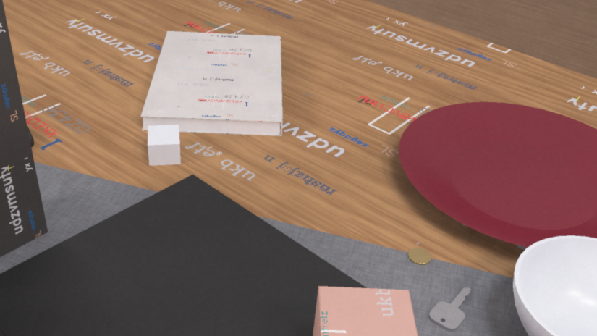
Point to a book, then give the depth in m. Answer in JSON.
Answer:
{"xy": [217, 85], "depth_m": 0.804}

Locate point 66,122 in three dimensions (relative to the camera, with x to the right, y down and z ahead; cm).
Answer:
(-26.1, -5.2, 74.9)

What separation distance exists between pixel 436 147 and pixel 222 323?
350 mm

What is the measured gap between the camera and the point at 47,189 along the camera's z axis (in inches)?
25.50

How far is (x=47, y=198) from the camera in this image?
0.64m

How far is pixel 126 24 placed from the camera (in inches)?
38.34

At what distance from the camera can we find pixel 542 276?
0.56m

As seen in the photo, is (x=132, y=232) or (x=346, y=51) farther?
(x=346, y=51)

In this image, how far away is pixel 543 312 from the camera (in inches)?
21.63

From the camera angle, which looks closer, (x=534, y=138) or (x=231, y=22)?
(x=534, y=138)

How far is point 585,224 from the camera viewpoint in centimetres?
65.1

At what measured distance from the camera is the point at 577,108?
85.4 cm

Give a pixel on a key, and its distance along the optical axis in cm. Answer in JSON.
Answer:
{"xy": [449, 312], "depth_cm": 54.6}

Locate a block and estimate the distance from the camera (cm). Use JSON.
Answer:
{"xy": [163, 145], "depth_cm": 68.1}

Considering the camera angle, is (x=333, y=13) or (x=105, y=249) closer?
(x=105, y=249)

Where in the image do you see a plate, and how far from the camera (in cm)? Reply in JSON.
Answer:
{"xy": [515, 171], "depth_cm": 72.1}

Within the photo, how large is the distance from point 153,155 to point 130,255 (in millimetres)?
164

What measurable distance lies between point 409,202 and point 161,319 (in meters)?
0.29

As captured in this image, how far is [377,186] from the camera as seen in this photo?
27.11 inches

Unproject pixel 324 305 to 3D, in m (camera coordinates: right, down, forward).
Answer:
(0.017, 0.090, 0.437)

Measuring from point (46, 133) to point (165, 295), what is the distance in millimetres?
308
